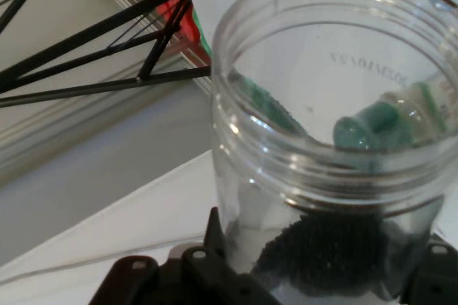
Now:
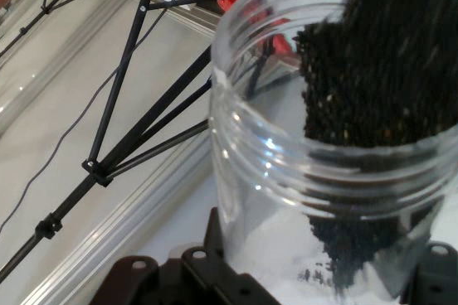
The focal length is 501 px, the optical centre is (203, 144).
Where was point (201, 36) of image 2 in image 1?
[112, 0]
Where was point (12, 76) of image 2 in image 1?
out of view
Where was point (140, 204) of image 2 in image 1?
out of view
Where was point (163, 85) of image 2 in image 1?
[58, 36]
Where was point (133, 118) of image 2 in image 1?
[14, 59]
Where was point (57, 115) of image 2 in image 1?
out of view
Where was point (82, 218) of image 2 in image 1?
out of view
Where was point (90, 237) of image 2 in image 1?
out of view
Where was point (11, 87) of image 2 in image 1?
out of view
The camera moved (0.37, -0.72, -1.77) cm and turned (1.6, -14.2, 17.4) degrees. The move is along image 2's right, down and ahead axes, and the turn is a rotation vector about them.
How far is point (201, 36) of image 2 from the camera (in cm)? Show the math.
Match in image 1: (112, 0)
Lens distortion: small
With the camera's turn undone = (112, 0) rotated by (-1.6, 14.2, -17.4) degrees = (200, 32)
Parallax in y = 32 - 36 = -4 px, too small to triangulate
Depth ≈ 174.0 cm
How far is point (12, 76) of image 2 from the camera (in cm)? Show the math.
Match in image 1: out of view, so can't triangulate
Depth ≈ 350.2 cm
